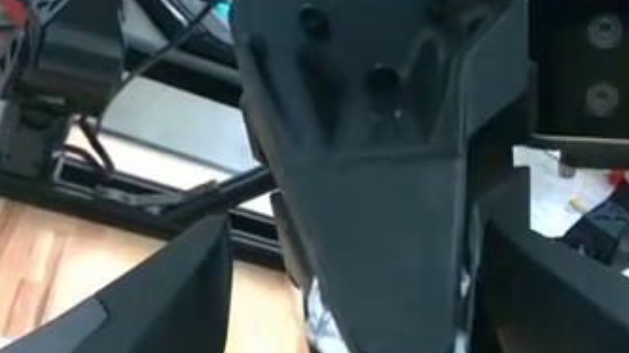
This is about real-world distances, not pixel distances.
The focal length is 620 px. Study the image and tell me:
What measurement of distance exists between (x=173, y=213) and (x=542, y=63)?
23.04 inches

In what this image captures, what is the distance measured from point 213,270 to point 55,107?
0.479 meters

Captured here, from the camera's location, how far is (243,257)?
2.268 feet

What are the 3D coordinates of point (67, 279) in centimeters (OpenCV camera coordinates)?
(-22.4, 9.3, 55.6)

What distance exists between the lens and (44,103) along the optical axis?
0.509 m

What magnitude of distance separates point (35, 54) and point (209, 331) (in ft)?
1.463

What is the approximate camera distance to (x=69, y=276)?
1.835 feet

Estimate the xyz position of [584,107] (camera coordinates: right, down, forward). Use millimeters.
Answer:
(65, -17, 147)

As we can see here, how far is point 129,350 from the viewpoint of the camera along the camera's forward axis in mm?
63

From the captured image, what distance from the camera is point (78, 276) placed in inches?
22.30

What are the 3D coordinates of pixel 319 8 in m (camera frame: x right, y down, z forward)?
(0.001, -0.035, 0.125)

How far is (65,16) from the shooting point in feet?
1.520

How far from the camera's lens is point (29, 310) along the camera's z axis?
50.4 cm

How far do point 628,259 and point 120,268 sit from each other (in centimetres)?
53.8

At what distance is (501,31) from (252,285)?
0.596 metres

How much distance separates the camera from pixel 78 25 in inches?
18.50

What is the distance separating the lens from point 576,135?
14.9 centimetres

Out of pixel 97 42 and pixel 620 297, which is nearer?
pixel 620 297

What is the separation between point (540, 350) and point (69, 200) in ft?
1.999
